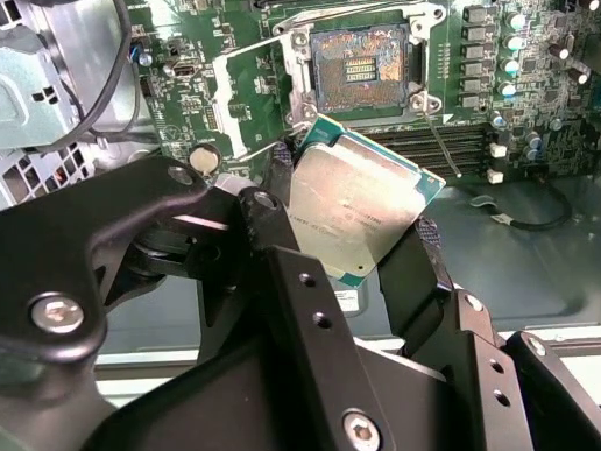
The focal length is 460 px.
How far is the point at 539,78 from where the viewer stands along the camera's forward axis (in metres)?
0.288

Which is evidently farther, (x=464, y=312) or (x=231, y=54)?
(x=231, y=54)

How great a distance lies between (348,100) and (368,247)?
0.170m

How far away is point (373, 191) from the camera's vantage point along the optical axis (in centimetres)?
14.6

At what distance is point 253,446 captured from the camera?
6.1 cm

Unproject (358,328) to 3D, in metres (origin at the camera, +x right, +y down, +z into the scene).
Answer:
(0.030, 0.053, 0.239)

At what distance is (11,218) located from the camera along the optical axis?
0.242 ft

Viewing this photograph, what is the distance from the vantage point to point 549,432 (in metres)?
0.097

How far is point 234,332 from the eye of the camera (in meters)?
0.095

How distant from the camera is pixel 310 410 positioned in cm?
6.3

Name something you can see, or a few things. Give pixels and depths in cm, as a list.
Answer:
- thin silvery cpu cover (249, 99): 30.7 cm

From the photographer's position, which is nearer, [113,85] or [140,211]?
[140,211]

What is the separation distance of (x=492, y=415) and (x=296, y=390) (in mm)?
36

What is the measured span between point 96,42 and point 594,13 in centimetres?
30.9

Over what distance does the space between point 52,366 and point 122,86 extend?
29.8 cm

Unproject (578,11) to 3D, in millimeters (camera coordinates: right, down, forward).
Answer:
(163, -126, 264)

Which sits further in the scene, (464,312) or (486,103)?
(486,103)

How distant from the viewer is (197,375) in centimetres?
6.8
